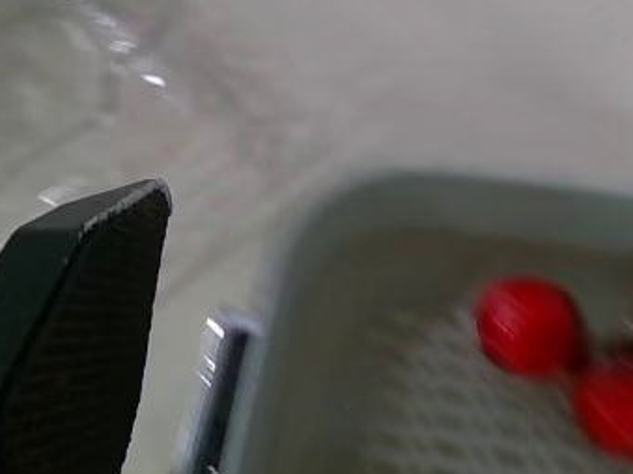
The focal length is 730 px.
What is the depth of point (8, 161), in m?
0.296
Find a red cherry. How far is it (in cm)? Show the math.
Position in the image: (525, 318)
Opposite edges: (477, 327), (581, 327)
Apparent span = 581 - 477 = 104 px
True span ~ 3.0 cm
Depth = focal length * true span / apparent span = 730 * 3.0 / 104 = 21.1 cm
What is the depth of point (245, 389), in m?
0.163
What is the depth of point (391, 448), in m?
0.219
